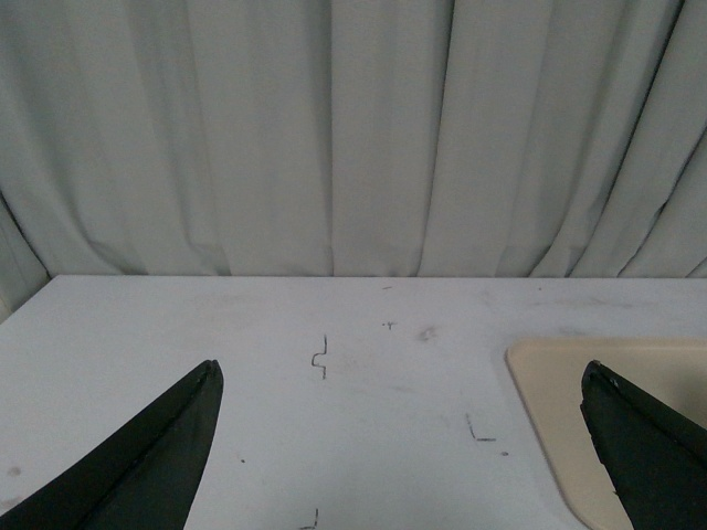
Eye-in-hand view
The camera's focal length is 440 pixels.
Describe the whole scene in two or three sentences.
A white tabletop with a few dark scuffs and pen-like marks stretches out in front of a pale grey curtain. A flat beige item with rounded corners lies at the right, partly out of view. Two dark gripper fingers reach in from the lower left and lower right.
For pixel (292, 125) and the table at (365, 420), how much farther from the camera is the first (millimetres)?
72
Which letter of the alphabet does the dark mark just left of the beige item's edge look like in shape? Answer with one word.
L
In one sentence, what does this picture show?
It shows a robot gripper's two dark fingers over a marked white table, with a beige tray-like item at the right and a grey curtain behind.
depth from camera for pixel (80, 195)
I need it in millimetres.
546
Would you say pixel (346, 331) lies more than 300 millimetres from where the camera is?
Yes
